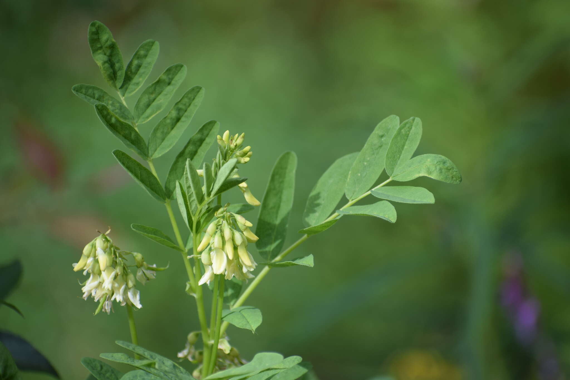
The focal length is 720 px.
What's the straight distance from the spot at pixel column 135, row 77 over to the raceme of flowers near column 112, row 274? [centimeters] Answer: Approx. 6.2 centimeters.
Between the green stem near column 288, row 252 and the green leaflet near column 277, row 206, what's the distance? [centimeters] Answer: Approx. 1.6 centimeters.
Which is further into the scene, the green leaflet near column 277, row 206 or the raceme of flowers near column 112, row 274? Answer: The green leaflet.
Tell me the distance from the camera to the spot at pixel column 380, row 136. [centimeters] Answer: Approx. 21.8 centimeters.
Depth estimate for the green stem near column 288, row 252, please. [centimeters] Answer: Approx. 21.5 centimeters.
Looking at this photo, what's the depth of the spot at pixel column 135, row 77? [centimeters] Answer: Approx. 21.7 centimeters.
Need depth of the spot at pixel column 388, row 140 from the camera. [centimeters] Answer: Approx. 21.8 centimeters.
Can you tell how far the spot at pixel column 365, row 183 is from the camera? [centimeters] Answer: Approx. 21.8 centimeters.
